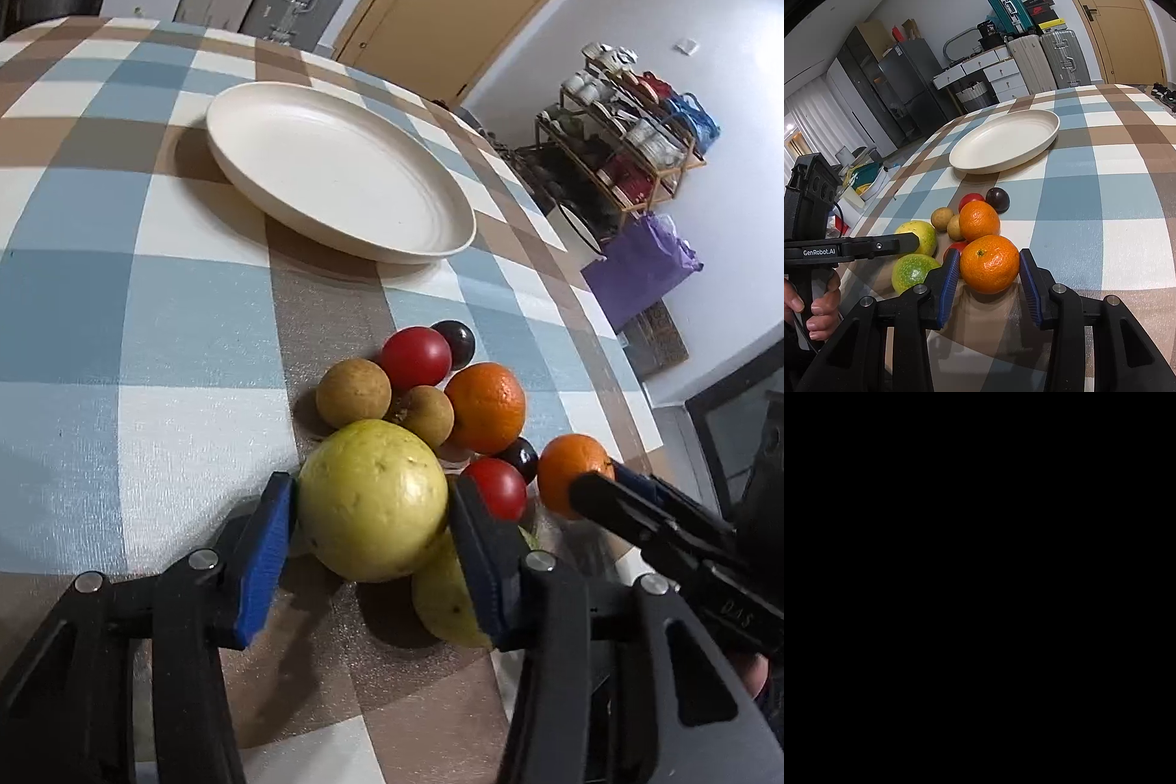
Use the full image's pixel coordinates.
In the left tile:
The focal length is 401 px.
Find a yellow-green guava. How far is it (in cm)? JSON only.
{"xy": [372, 500], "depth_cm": 10.3}
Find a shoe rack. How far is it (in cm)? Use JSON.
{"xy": [623, 141], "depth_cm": 109.7}
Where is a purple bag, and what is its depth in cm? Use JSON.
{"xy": [639, 265], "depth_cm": 111.8}
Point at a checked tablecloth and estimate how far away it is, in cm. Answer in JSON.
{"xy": [58, 299], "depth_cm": 12.0}
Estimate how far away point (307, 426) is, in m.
0.15
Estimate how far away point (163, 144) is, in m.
0.19
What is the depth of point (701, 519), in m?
0.16
